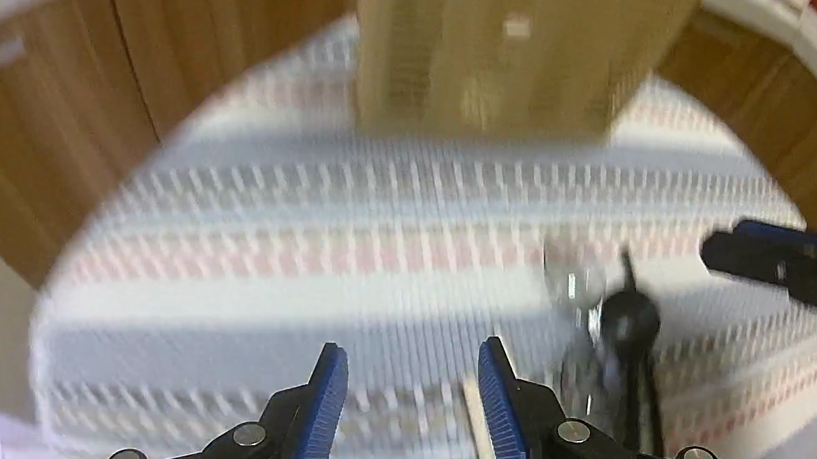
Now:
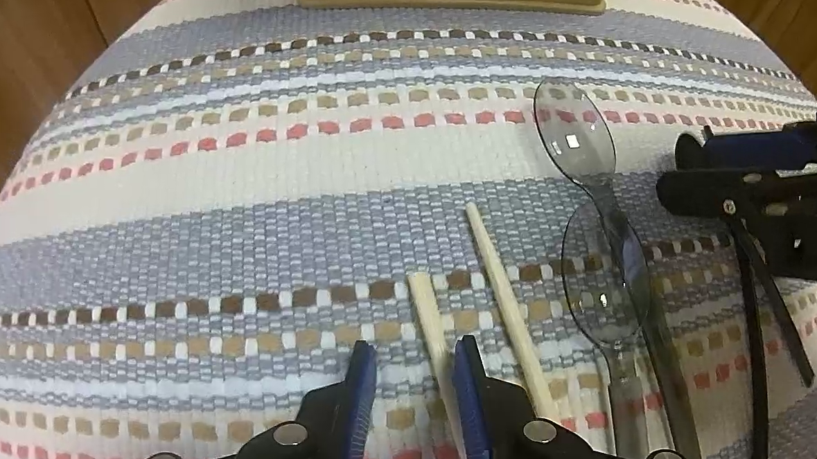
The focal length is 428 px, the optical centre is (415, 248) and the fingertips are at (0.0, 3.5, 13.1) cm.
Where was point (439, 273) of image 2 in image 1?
[461, 382]
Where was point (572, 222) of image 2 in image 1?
[570, 348]
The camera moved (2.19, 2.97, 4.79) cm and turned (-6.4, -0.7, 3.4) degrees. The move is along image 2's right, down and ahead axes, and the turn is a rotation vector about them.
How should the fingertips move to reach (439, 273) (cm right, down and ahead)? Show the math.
Match in image 1: (461, 382)
Lens distortion: too large to triangulate
Depth ≈ 14.5 cm
Right of the camera = (x - centre x) × depth / focal length = (439 - 415) × 14.5 / 428 = 0.8 cm
Down from the camera = (y - centre y) × depth / focal length = (273 - 248) × 14.5 / 428 = 0.8 cm
From the fingertips = (right, down, depth) - fingertips = (0.8, 0.8, 14.5) - (0.0, 3.5, 13.1) = (0.8, -2.7, 1.4) cm
Between the fingers? no
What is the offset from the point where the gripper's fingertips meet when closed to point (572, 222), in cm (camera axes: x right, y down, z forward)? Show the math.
Match in image 1: (570, 348)
Lens distortion: too large to triangulate
Depth ≈ 15.7 cm
Right of the camera ≈ 6.0 cm
Down from the camera ≈ -1.0 cm
From the fingertips = (right, down, depth) - fingertips = (6.0, -1.0, 15.7) - (0.0, 3.5, 13.1) = (6.0, -4.5, 2.6) cm
Between the fingers? no
